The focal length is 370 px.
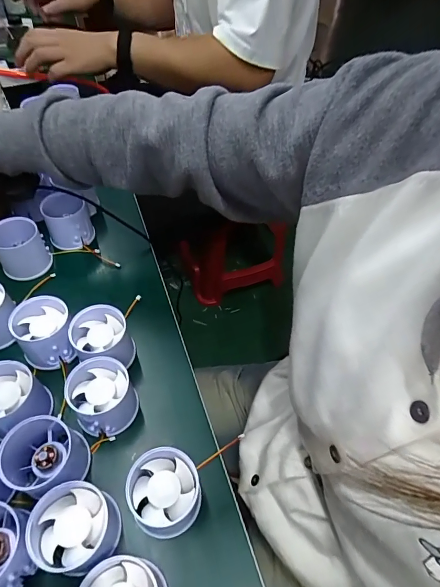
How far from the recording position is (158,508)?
0.263 meters

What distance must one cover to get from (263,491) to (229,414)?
0.152 meters

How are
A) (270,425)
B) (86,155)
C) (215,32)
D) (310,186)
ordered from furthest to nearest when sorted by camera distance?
(215,32)
(270,425)
(86,155)
(310,186)

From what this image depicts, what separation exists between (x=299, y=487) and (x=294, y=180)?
31.7cm

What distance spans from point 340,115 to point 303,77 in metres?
0.710

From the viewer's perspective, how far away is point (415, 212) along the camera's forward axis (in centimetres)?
21.8

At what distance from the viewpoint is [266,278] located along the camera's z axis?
53.39 inches

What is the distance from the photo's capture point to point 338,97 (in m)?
0.235

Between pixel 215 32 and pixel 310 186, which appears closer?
pixel 310 186

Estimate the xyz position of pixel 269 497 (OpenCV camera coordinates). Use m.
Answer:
(0.055, 0.225, 0.404)

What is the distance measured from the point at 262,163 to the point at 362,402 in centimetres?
18.3

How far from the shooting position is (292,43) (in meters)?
0.690

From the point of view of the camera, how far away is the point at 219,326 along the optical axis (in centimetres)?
134.7

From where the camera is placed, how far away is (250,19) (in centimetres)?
55.7

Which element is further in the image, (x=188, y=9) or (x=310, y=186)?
(x=188, y=9)

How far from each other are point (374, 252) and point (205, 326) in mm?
1109

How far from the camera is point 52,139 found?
332 mm

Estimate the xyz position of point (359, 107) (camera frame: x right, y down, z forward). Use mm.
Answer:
(88, -117, 230)

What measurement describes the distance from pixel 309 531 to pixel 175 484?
0.651ft

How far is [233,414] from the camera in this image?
0.551 meters

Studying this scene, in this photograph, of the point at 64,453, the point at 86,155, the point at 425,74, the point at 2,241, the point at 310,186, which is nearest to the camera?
the point at 425,74

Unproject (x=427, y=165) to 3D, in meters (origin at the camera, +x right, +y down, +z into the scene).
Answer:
(0.119, -0.074, 0.211)

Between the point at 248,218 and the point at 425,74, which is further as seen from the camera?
the point at 248,218
